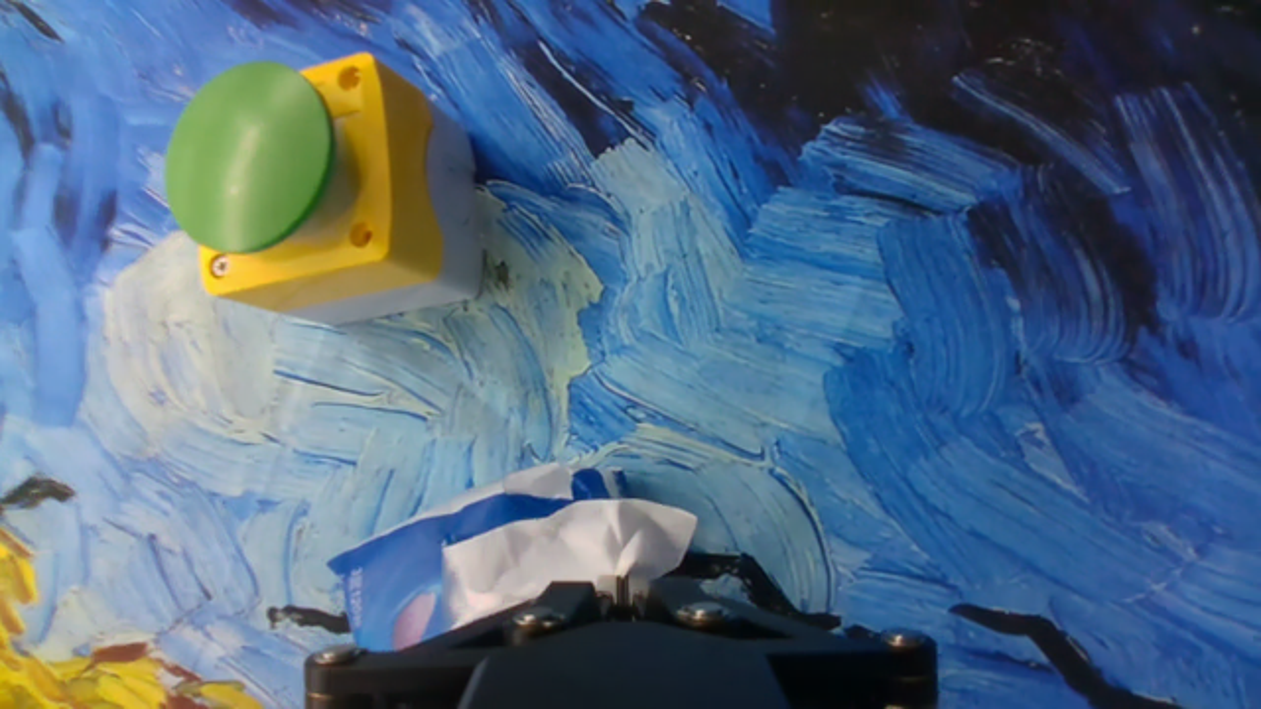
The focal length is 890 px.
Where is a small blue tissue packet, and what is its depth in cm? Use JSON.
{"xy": [536, 530], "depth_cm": 24.5}
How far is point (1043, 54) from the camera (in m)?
0.285
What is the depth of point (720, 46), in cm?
31.8
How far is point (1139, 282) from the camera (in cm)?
26.5
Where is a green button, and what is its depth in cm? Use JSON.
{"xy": [251, 140], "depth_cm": 26.3}
